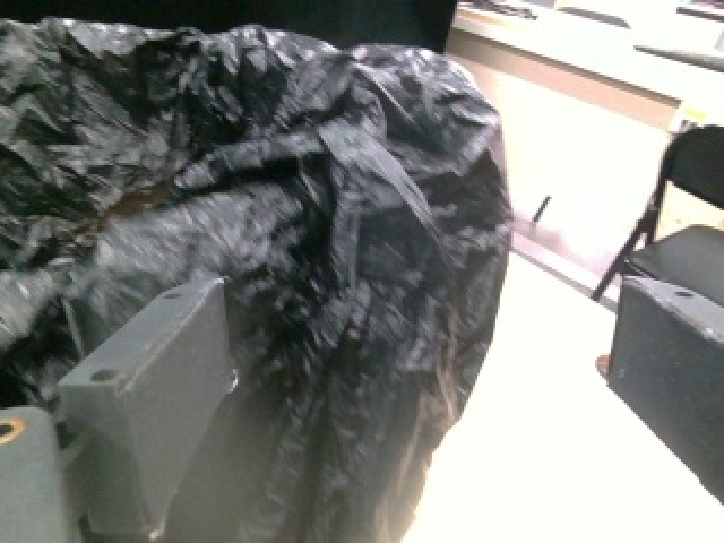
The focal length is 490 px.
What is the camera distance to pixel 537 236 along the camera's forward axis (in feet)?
6.368

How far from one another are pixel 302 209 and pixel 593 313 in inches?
20.01

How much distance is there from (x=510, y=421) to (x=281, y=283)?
34.5 cm

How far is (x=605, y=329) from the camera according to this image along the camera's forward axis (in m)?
0.541

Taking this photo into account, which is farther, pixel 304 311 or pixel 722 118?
pixel 722 118

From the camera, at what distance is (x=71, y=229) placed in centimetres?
27.2

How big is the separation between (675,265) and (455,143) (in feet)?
3.773

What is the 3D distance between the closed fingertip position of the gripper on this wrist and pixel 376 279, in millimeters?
34

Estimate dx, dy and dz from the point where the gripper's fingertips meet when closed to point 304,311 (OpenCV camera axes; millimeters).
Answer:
(-29, 5, 36)

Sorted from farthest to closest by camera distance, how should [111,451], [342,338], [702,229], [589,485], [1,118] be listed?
[702,229] > [589,485] > [1,118] > [342,338] > [111,451]

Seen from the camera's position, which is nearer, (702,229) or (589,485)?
(589,485)

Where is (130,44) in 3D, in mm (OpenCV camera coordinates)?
(-124, -122, 265)

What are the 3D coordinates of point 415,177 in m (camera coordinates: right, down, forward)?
(0.020, -0.034, 0.180)

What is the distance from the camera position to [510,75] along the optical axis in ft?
5.590

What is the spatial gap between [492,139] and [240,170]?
0.100 meters

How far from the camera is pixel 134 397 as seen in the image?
65mm

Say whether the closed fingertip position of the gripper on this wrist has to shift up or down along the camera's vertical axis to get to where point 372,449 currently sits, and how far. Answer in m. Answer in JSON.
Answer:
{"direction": "down", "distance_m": 0.048}

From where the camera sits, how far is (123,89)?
0.894ft

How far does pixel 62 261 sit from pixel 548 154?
1.690 meters

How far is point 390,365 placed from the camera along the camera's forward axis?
0.484 feet

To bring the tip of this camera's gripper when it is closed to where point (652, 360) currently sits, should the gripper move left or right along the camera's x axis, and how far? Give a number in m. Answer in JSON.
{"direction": "right", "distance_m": 0.039}

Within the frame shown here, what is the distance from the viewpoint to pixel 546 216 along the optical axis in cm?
203.7

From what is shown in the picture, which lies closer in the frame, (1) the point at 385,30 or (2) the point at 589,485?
(2) the point at 589,485

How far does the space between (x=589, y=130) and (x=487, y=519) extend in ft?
4.932

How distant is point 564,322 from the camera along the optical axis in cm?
54.4

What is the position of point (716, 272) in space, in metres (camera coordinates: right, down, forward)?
(0.818, 0.003, 1.106)

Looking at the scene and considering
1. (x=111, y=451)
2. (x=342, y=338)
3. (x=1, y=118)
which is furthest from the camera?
(x=1, y=118)
